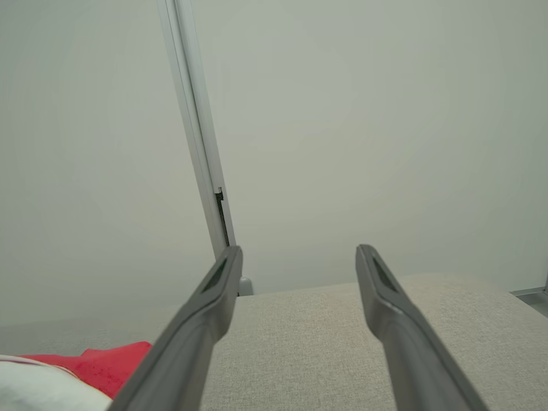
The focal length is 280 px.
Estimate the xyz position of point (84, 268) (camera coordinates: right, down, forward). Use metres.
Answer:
(-0.515, 0.173, 0.782)

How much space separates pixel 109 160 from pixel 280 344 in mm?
625

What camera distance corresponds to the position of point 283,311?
1.284 feet

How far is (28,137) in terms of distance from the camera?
70.3 cm

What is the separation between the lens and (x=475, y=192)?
0.693 metres

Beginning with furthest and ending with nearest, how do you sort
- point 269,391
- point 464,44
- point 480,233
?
point 480,233, point 464,44, point 269,391

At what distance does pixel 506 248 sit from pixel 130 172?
3.338 feet

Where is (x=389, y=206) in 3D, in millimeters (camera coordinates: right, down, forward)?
(298, 2, 713)

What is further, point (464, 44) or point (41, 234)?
point (41, 234)

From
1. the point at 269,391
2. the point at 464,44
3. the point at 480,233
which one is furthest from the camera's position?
the point at 480,233

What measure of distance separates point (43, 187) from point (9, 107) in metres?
0.193

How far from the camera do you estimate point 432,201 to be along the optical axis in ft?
2.313

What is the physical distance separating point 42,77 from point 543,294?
143.4 cm

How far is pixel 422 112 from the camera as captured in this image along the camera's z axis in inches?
25.87

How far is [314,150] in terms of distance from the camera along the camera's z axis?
0.689 meters

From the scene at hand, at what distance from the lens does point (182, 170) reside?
714 mm

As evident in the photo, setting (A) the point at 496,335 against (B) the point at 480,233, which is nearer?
(A) the point at 496,335

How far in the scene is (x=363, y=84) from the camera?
25.60 inches

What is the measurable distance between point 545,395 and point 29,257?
106.3cm

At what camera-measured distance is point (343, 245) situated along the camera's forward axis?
0.743m

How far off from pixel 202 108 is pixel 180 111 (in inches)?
2.06

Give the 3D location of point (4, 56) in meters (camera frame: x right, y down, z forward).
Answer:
(-0.601, -0.331, 0.662)

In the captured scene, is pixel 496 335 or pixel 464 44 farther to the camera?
pixel 464 44
